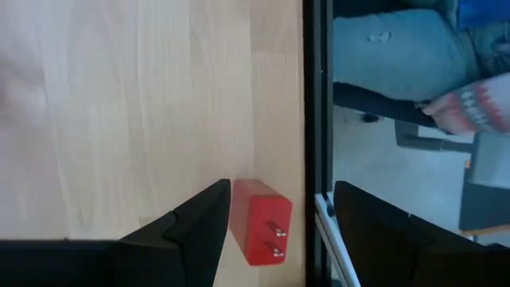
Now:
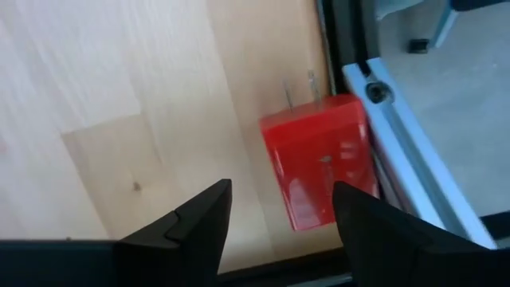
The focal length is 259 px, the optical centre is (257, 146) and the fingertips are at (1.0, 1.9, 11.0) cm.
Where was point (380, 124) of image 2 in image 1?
[333, 230]
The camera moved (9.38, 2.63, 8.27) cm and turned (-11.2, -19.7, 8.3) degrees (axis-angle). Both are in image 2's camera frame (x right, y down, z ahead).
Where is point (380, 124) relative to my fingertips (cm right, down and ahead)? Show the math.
Same point in image 1: (333, 230)
Lens distortion: small
Without the rotation = (333, 230) rotated by (11.2, 19.7, -8.3) degrees = (449, 166)
Shift in x = 449 - 380 = 69 px
Pixels from centre = 449 - 257 = 192 px
Depth = (focal length × move right - pixels from centre × move ahead) / shift = (259 × 9.38 - 192 × 8.27) / 69 = (2429.42 - 1587.84) / 69 = 841.58 / 69 = 12.2 cm
Right of the camera = (x - centre x) × depth / focal length = (380 - 257) × 12.2 / 259 = 5.8 cm
Down from the camera = (y - centre y) × depth / focal length = (124 - 146) × 12.2 / 259 = -1.0 cm
Offset = (right, down, depth) - fingertips = (5.8, -1.0, 12.2) - (1.0, 1.9, 11.0) = (4.8, -2.9, 1.2) cm
If I closed now, would that point be between the fingertips? no
